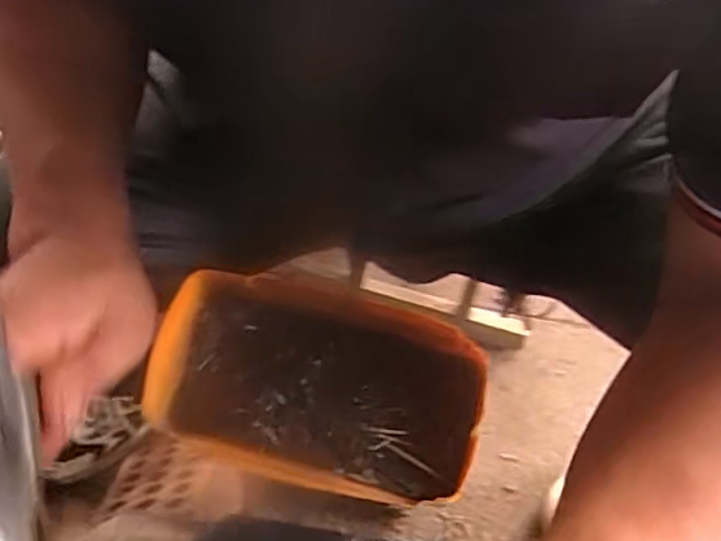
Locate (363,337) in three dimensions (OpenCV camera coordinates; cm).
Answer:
(0.2, 4.6, 51.1)

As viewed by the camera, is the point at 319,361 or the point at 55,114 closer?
the point at 55,114

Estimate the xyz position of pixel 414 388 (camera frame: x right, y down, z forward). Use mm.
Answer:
(37, 80, 503)

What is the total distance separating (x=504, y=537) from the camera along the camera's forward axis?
2.744 feet

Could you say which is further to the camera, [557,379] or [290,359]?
[557,379]

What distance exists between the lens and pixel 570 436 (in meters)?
0.852

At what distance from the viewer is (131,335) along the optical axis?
0.328 meters

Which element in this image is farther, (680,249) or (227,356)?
(227,356)

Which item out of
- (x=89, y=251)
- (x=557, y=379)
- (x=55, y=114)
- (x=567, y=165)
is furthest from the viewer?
(x=557, y=379)

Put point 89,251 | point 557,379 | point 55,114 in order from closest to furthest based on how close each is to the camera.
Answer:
point 89,251
point 55,114
point 557,379

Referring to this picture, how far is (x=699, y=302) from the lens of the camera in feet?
1.131

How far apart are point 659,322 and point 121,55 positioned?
1.023ft

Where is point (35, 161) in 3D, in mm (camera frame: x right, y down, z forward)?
(-164, -55, 378)

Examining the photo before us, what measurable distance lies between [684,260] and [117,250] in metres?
0.271

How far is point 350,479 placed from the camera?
0.502m

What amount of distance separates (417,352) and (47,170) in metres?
0.258

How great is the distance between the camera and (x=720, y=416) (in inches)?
11.60

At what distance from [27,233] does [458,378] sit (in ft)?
0.915

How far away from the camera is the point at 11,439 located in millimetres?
188

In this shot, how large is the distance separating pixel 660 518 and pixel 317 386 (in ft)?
0.880

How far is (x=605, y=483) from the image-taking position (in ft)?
0.963

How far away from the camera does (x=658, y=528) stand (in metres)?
0.277

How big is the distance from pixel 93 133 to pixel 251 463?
23.5 centimetres
